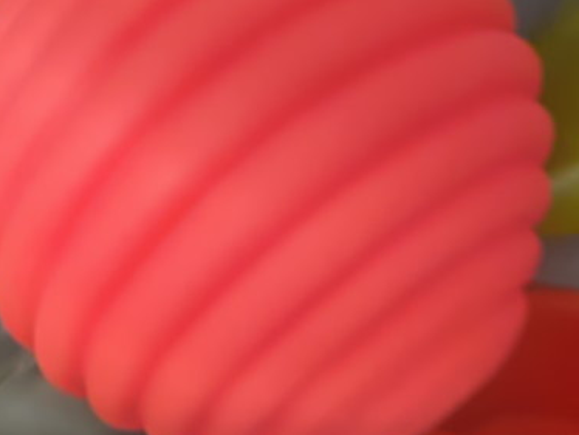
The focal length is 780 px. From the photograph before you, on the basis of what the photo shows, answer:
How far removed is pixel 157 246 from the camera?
79mm

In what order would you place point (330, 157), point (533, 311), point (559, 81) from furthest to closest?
point (533, 311) > point (559, 81) > point (330, 157)

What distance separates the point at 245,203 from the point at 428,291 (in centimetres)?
2.3

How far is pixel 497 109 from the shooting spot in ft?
0.29

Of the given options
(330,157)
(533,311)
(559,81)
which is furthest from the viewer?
(533,311)

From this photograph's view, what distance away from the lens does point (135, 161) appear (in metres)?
0.08

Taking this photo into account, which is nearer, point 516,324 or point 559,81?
point 516,324

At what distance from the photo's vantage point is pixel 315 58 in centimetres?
8.0

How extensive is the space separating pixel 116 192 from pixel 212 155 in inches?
0.42

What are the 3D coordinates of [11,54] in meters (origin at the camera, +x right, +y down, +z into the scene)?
(-0.032, -0.018, 0.089)

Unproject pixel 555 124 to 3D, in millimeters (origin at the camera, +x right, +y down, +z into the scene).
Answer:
(41, -14, 126)

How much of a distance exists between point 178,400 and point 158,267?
17 millimetres

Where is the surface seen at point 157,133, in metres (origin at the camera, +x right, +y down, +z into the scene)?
(-0.013, -0.008, 0.078)

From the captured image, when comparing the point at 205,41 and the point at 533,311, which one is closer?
the point at 205,41

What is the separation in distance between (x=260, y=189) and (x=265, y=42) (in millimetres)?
15

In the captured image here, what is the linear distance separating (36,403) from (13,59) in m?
0.10

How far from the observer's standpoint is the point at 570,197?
127mm

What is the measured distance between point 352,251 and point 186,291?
0.02 m

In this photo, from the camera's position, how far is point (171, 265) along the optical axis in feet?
0.26

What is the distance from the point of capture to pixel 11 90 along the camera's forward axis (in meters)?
0.09

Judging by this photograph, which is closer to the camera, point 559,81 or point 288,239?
point 288,239

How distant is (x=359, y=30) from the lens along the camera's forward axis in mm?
83

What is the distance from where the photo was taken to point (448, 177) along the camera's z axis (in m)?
0.08
